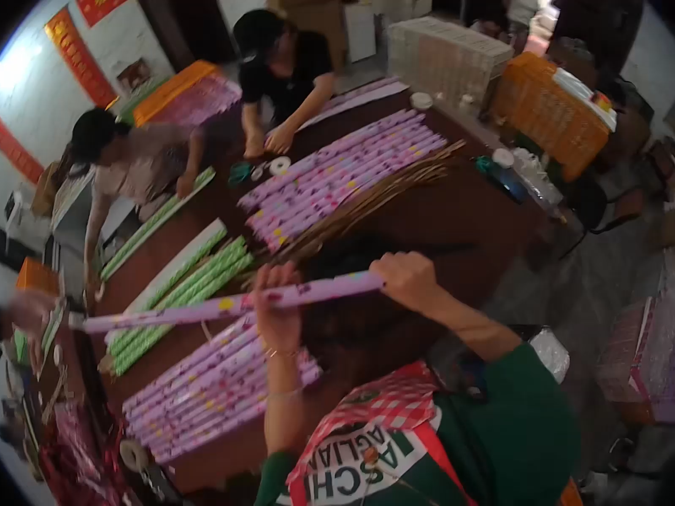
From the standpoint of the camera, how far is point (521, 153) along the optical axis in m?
0.834

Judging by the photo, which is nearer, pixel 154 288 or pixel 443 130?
pixel 154 288

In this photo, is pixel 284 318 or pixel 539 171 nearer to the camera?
pixel 284 318

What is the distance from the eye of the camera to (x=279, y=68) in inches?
33.19

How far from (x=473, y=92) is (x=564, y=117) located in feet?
1.762

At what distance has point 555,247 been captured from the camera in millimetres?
1223

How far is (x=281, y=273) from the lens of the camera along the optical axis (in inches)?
15.95

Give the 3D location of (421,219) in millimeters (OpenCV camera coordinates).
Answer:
(244, -98, 725)

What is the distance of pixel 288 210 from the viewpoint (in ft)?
2.488

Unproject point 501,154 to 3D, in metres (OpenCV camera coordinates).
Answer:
(0.610, -0.373, 0.775)

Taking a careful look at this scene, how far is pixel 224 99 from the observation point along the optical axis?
1.273 metres

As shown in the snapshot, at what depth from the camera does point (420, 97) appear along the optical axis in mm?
907

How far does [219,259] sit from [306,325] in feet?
1.103

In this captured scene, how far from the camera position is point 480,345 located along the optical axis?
1.152 ft

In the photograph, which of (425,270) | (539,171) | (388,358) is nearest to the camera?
(425,270)

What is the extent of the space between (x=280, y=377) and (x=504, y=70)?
1.607 m

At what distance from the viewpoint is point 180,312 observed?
0.360 meters

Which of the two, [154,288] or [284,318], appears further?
[154,288]

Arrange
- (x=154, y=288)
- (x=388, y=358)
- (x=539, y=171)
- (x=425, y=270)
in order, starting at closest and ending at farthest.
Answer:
(x=425, y=270) < (x=388, y=358) < (x=154, y=288) < (x=539, y=171)

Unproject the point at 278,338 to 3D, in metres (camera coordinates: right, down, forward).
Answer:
(-0.090, 0.130, 0.372)

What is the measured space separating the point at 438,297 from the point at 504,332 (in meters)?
0.139

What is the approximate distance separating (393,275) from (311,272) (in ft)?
1.160

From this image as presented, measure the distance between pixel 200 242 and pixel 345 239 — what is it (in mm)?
469
